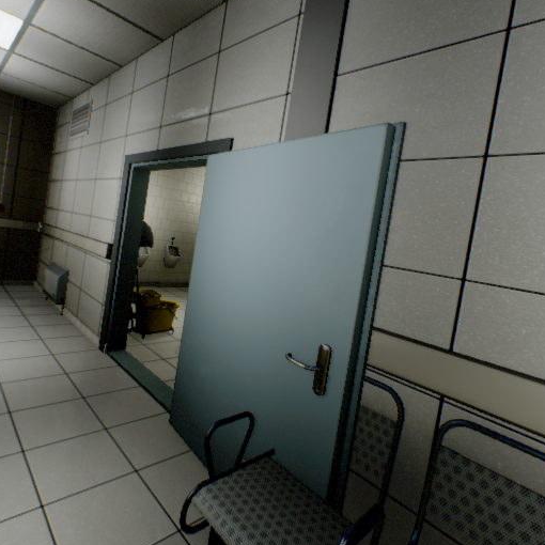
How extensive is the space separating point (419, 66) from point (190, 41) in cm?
223

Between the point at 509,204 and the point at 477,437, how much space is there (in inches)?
34.3

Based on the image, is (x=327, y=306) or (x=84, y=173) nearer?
(x=327, y=306)

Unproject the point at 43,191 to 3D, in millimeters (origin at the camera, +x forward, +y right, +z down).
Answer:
(5963, -4232, -1494)

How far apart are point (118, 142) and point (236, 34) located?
2.13m

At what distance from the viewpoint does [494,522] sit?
4.09 feet

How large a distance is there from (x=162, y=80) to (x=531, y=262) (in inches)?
131

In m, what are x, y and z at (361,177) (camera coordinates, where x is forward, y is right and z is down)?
(1.47, 0.38, -0.41)

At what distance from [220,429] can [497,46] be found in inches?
91.4

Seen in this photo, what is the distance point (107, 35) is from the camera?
319 cm

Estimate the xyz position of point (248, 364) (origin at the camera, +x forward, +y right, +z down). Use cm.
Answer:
(196, -14, 51)

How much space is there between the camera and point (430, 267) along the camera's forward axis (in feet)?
4.87

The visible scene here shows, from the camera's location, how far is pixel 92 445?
2263 mm

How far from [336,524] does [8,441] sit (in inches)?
80.7

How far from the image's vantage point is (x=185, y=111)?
286cm

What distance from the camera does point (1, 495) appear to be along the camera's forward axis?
69.4 inches

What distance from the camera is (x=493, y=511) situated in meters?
1.25

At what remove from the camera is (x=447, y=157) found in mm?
1443

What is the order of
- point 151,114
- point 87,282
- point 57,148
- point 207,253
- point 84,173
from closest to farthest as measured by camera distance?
point 207,253, point 151,114, point 87,282, point 84,173, point 57,148

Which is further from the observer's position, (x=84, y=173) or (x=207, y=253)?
(x=84, y=173)

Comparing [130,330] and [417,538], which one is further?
[130,330]

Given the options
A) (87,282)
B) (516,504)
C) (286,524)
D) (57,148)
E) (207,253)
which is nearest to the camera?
(516,504)

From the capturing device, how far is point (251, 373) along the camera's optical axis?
1940 mm
